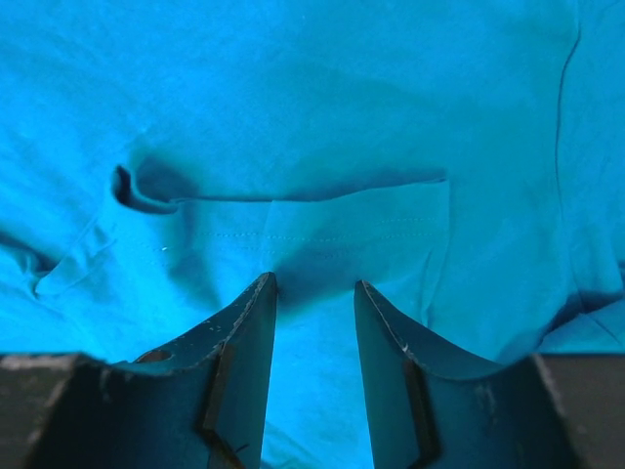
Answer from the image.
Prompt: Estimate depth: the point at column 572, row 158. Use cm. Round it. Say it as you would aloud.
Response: fifteen centimetres

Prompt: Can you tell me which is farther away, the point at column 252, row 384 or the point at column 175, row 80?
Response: the point at column 175, row 80

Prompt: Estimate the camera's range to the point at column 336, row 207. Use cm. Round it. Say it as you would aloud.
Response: fifteen centimetres

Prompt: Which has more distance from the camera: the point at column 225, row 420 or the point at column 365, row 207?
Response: the point at column 365, row 207

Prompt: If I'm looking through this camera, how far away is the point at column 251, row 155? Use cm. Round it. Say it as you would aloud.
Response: fourteen centimetres

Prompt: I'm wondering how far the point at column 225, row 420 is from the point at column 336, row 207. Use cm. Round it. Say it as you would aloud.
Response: ten centimetres

